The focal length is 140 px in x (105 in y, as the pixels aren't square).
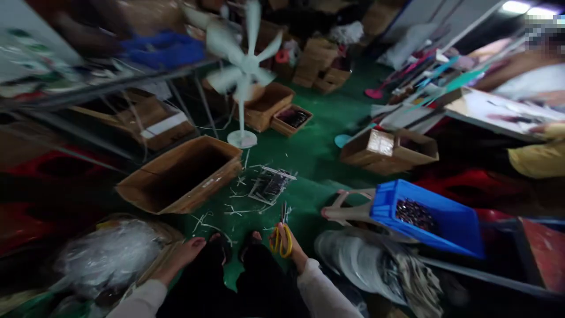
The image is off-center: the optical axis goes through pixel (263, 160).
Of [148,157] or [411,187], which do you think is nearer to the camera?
[411,187]

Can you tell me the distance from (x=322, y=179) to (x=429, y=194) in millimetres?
745

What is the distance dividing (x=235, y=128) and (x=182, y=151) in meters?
0.936

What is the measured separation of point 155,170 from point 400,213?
1.478 metres

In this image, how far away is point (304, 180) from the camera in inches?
54.46

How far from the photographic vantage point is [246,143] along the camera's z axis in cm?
141.1

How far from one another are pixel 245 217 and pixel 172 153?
83.5cm

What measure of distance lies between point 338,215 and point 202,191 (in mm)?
1065

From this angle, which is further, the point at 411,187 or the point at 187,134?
the point at 187,134

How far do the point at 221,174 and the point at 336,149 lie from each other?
4.615 ft

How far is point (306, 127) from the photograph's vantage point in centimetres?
178.5

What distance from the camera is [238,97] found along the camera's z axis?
935 millimetres

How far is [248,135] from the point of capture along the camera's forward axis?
1447 mm

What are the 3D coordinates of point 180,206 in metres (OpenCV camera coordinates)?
(-0.484, 0.356, 0.803)

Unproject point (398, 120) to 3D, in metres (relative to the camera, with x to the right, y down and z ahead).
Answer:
(1.284, -0.511, 1.326)

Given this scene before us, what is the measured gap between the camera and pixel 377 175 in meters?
1.548

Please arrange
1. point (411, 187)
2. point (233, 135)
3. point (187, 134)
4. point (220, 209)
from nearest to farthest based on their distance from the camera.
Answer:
point (411, 187) → point (220, 209) → point (187, 134) → point (233, 135)

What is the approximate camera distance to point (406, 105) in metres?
1.100

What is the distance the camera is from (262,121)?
1331 mm

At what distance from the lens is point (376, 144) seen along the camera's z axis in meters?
1.189

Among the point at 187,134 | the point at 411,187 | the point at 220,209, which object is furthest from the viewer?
the point at 187,134

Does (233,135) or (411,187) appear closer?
(411,187)

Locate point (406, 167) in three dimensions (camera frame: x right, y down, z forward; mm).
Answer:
(1491, 101, 1450)
